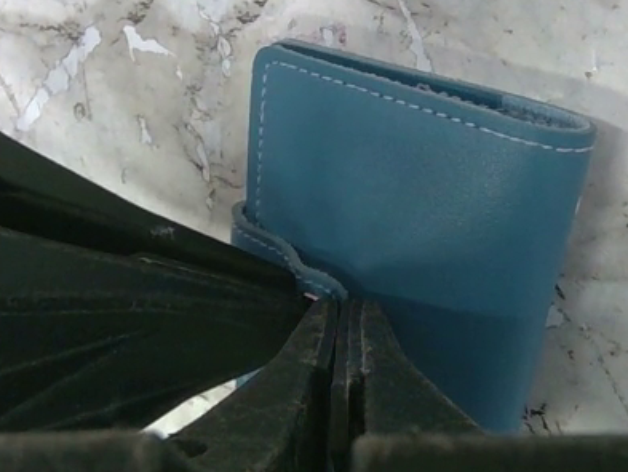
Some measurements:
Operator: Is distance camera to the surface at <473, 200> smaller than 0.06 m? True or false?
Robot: False.
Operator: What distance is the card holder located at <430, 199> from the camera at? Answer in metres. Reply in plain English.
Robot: The distance between the lens and the card holder located at <430, 199> is 0.133 m.
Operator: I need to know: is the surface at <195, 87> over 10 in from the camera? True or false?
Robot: False.
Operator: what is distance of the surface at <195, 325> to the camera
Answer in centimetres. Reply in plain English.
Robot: From the lens, the surface at <195, 325> is about 13.4 cm away.
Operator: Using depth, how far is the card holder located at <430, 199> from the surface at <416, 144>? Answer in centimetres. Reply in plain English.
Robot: The distance separating the card holder located at <430, 199> and the surface at <416, 144> is roughly 1.1 cm.
